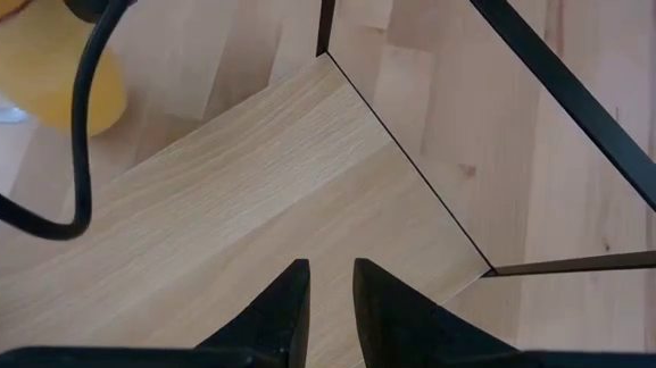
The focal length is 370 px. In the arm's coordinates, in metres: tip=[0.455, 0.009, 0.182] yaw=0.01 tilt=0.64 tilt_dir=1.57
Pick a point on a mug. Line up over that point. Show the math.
Mug: at (13, 40)
Going straight down, the gripper lands at: (307, 300)
Offset right in the picture ≈ -0.147 m
Offset up in the picture ≈ 0.115 m
Picture right, in the arm's axes = (cos(yaw), sin(yaw)) = (cos(0.01), sin(0.01)) = (1.000, 0.010)
Picture up, in the arm's axes = (-sin(yaw), cos(yaw)) = (-0.010, 1.000)
Move = offset right × picture right + offset up × picture up = -0.147 × (1.000, 0.010) + 0.115 × (-0.010, 1.000) = (-0.148, 0.114) m
Goal = tip + move = (0.455, 0.009) + (-0.148, 0.114) = (0.307, 0.123) m
Length of the move = √((-0.148)² + 0.114²) = 0.187 m
Lined up already (within 0.02 m)? 0.187 ≥ 0.02, so no
